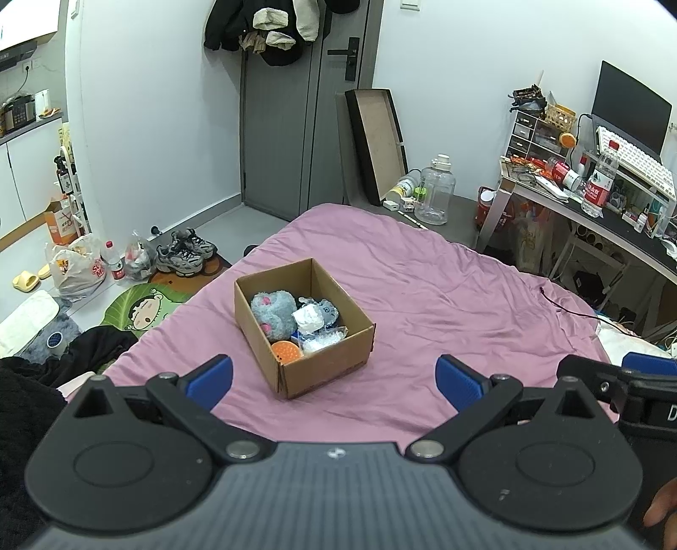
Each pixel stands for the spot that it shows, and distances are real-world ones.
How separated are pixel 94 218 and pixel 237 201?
2.995 ft

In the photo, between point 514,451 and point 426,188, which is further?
point 426,188

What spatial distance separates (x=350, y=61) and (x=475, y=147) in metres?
0.650

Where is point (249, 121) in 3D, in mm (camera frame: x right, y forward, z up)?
(-487, 1575, 909)

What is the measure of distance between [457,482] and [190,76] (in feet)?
5.487

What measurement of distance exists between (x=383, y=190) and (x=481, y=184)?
0.442 m

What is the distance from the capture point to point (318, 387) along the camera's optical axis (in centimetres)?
46.9

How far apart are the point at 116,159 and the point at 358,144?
1.035m

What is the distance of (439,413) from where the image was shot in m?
0.426

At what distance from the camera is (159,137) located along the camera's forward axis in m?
1.199

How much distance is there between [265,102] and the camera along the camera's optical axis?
57.39 inches

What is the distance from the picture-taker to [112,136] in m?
0.980

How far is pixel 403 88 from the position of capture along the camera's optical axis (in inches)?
43.20

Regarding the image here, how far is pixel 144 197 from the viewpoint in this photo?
1.270 meters

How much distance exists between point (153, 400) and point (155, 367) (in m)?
0.466

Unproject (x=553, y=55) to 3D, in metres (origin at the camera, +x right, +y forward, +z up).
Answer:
(0.789, 0.698, 0.818)

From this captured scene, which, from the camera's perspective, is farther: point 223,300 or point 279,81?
point 279,81

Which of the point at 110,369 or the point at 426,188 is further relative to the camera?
the point at 426,188

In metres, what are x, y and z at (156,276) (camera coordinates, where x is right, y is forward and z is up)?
(-0.820, 1.282, 0.023)

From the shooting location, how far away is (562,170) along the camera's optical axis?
759 mm

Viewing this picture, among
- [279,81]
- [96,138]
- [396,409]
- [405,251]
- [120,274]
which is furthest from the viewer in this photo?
[279,81]

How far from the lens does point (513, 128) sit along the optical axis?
854 millimetres

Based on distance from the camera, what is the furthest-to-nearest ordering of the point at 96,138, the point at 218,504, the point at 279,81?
the point at 279,81 → the point at 96,138 → the point at 218,504
